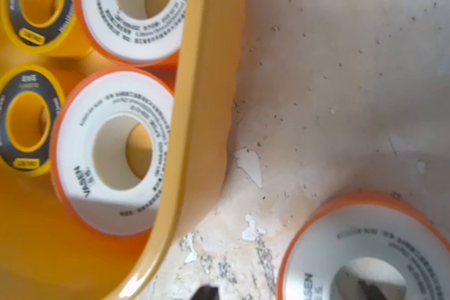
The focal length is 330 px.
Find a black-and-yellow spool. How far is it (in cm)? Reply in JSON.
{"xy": [29, 94], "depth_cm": 16.9}
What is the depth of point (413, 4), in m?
0.145
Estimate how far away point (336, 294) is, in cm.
13.8
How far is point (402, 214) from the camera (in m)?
0.123
